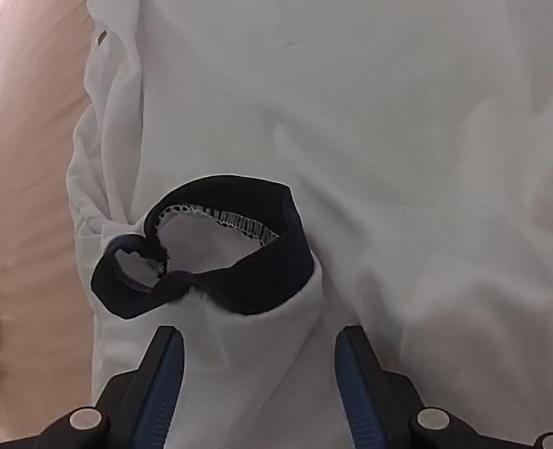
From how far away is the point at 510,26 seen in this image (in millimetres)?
124

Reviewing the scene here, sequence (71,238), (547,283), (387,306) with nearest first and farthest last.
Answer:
(547,283), (387,306), (71,238)

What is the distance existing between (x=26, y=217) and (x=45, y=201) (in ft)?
0.109

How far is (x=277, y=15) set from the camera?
0.185 metres

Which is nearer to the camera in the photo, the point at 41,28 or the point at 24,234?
the point at 24,234

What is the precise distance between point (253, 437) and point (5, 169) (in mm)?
332

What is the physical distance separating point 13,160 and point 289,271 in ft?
1.057

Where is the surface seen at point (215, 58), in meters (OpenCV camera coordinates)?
(-0.029, -0.082, 0.197)

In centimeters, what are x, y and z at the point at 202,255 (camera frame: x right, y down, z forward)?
(-2.3, 1.0, 13.3)

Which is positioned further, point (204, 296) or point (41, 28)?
point (41, 28)

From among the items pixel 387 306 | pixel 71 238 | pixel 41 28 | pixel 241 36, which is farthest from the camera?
pixel 41 28

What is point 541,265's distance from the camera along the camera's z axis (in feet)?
0.335

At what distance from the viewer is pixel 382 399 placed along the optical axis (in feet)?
0.252

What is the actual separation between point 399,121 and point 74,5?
363mm

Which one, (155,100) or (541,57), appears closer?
(541,57)

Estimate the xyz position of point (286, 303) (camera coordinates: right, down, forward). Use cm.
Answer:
(0.3, 2.2, 12.0)

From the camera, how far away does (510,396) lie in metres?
0.099

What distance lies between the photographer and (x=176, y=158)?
0.188 metres

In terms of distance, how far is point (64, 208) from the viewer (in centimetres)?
25.2

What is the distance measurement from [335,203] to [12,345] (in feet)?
0.863

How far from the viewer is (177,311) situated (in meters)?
0.124

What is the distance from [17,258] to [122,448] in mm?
276

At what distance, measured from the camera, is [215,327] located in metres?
0.120
